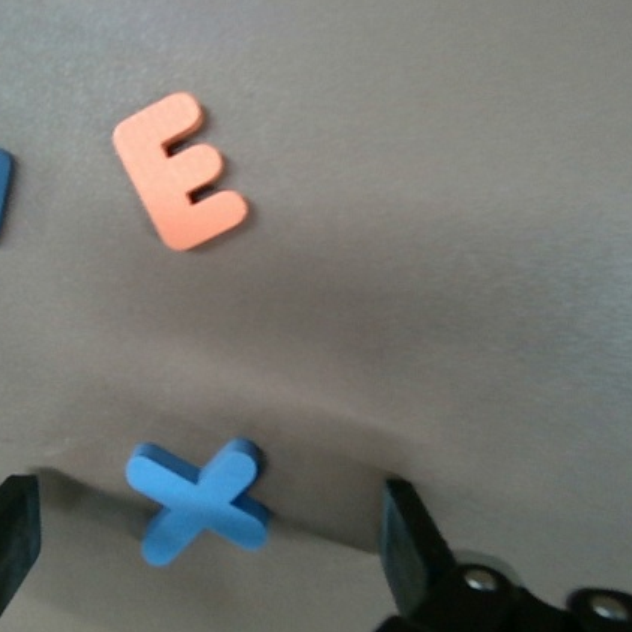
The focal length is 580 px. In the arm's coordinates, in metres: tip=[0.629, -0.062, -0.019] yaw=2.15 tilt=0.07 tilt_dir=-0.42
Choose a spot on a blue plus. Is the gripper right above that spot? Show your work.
Blue plus: at (204, 499)
Where the gripper would land: (210, 507)
Offset right in the picture ≈ 0.002 m
Offset up in the picture ≈ 0.014 m
Picture right, in the arm's axes = (cos(yaw), sin(yaw)) = (cos(2.15), sin(2.15)) = (-0.547, 0.837)
Picture up, in the arm's axes = (-sin(yaw), cos(yaw)) = (-0.837, -0.547)
Move = offset right × picture right + offset up × picture up = 0.002 × (-0.547, 0.837) + 0.014 × (-0.837, -0.547) = (-0.013, -0.006) m
Target = tip + move = (0.629, -0.062) + (-0.013, -0.006) = (0.616, -0.068) m
Length of the move = √((-0.013)² + (-0.006)²) = 0.014 m
Lined up (within 0.02 m)? 0.014 < 0.02, so yes
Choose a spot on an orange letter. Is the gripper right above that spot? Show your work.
Orange letter: at (163, 180)
Where the gripper would land: (210, 507)
Offset right in the picture ≈ -0.005 m
Offset up in the picture ≈ 0.089 m
Picture right, in the arm's axes = (cos(yaw), sin(yaw)) = (cos(2.15), sin(2.15)) = (-0.547, 0.837)
Picture up, in the arm's axes = (-sin(yaw), cos(yaw)) = (-0.837, -0.547)
Move = offset right × picture right + offset up × picture up = -0.005 × (-0.547, 0.837) + 0.089 × (-0.837, -0.547) = (-0.072, -0.053) m
Target = tip + move = (0.629, -0.062) + (-0.072, -0.053) = (0.557, -0.115) m
Length of the move = √((-0.072)² + (-0.053)²) = 0.089 m
Lined up (within 0.02 m)? 0.089 ≥ 0.02, so no
